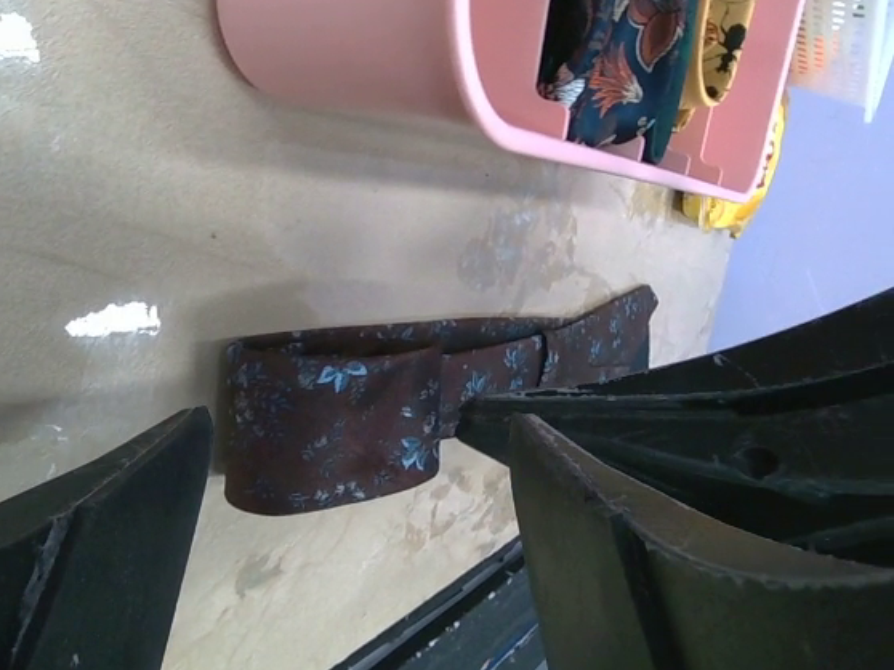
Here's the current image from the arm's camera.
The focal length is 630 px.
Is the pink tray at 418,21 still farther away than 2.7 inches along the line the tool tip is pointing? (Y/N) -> N
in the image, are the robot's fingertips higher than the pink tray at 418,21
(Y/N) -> N
